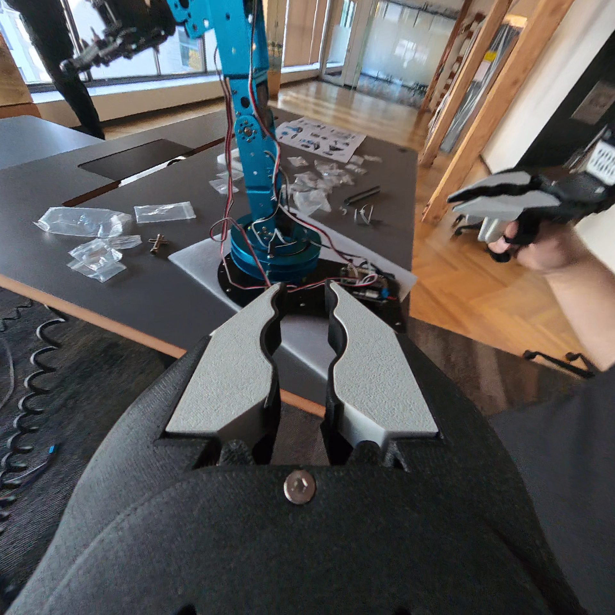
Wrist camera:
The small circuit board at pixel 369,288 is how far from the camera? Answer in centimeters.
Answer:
The distance between the lens and the small circuit board at pixel 369,288 is 37.6 cm.
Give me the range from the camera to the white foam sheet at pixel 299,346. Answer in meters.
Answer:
Measured from the camera, the white foam sheet at pixel 299,346 is 0.322 m away.
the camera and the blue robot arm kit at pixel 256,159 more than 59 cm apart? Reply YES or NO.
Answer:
NO
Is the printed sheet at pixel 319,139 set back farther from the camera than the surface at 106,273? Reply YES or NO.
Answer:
YES
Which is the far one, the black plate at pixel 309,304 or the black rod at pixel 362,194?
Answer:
Of the black plate at pixel 309,304 and the black rod at pixel 362,194, the camera is farther from the black rod.
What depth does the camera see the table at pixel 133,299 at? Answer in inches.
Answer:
The distance between the lens and the table at pixel 133,299 is 12.9 in.
